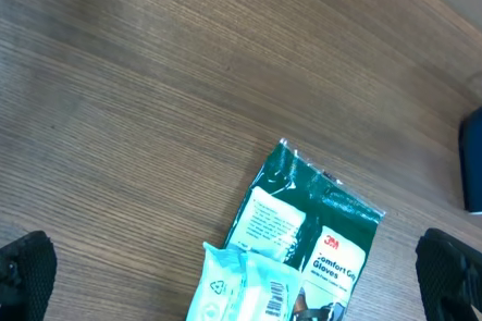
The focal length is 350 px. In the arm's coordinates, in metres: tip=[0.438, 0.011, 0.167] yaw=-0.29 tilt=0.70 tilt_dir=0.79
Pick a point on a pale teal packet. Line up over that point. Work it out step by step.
Pale teal packet: at (237, 294)
Spot straight below the gripper: (143, 204)
Offset right in the picture ≈ 0.063 m
Offset up in the picture ≈ -0.060 m
Picture right, in the arm's axes = (cos(yaw), sin(yaw)) = (cos(-0.29), sin(-0.29)) = (0.958, -0.286)
Picture up, in the arm's axes = (-sin(yaw), cos(yaw)) = (0.286, 0.958)
Move = offset right * picture right + offset up * picture up = 0.063 * (0.958, -0.286) + (-0.060) * (0.286, 0.958) = (0.043, -0.075) m
New position = tip + move = (0.438, 0.011) + (0.043, -0.075) = (0.481, -0.064) m
Distance to move = sqrt(0.043^2 + (-0.075)^2) = 0.086 m
Lined up already (within 0.02 m)? 0.086 >= 0.02, so no
